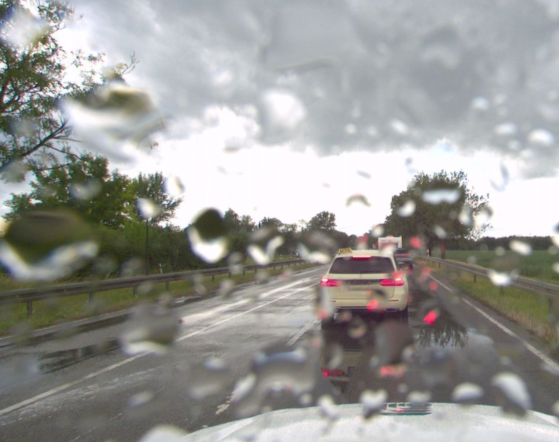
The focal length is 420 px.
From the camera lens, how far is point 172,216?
186 feet

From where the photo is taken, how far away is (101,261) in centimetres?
3777

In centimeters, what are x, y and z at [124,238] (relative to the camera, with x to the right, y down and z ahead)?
(-1286, 166, 4231)

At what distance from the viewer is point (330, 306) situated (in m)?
7.84

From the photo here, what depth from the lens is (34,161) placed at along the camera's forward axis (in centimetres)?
1811

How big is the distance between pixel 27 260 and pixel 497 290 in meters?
39.6

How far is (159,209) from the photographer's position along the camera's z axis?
57589 mm

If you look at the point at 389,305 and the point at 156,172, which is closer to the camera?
the point at 389,305

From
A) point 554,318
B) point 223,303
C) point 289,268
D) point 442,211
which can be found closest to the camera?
point 554,318

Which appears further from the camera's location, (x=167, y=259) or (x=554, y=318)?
(x=167, y=259)

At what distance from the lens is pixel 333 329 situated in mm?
7722

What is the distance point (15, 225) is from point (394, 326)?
45.3 meters

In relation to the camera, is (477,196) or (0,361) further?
(477,196)

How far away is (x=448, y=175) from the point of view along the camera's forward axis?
49149 millimetres

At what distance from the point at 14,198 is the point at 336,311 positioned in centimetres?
4212

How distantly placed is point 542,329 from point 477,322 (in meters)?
1.47

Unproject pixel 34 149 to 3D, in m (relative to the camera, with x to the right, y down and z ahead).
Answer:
(-8.19, -2.43, 17.88)

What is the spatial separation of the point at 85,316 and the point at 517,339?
10138mm

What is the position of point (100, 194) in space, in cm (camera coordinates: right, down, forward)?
(-1256, -183, 3626)

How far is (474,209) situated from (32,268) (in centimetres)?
4192

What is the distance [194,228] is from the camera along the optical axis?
166ft

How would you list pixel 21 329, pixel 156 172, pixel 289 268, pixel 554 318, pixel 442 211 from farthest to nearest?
pixel 156 172, pixel 442 211, pixel 289 268, pixel 21 329, pixel 554 318

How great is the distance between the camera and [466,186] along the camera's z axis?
47334mm
